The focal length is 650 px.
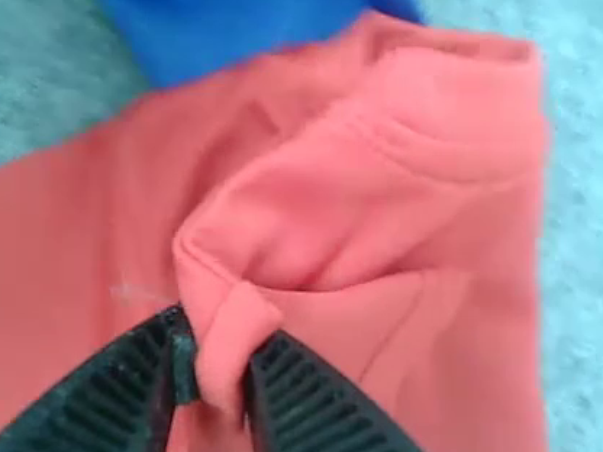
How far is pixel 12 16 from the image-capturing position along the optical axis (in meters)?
0.164

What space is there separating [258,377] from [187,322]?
0.022 m

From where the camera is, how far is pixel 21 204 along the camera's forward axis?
172 millimetres

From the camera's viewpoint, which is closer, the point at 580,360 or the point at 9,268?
the point at 9,268

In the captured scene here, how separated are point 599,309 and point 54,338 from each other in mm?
174

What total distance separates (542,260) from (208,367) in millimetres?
137

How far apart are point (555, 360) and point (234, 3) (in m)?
0.155

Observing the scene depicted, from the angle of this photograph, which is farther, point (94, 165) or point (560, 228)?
point (560, 228)

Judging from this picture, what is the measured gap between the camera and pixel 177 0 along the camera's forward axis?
166 mm

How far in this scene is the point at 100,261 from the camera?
0.176 meters

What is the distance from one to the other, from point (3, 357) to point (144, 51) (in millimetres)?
92

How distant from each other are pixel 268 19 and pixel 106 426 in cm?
11.6

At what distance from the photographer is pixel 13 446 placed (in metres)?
0.086

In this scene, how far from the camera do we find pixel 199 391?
12.3cm

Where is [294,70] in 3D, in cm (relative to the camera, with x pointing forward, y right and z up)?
(15.8, -0.2, 3.8)

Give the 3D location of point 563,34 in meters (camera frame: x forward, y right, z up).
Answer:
(0.206, 0.080, 0.059)

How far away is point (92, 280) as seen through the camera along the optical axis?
7.01 inches

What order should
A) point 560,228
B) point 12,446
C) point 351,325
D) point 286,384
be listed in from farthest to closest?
1. point 560,228
2. point 351,325
3. point 286,384
4. point 12,446

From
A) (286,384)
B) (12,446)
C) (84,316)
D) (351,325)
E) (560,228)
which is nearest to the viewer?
(12,446)

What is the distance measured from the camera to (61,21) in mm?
168

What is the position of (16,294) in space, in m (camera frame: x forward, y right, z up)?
(0.175, -0.078, -0.019)

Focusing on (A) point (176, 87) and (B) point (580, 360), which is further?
(B) point (580, 360)

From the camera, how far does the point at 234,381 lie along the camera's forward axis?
0.122m
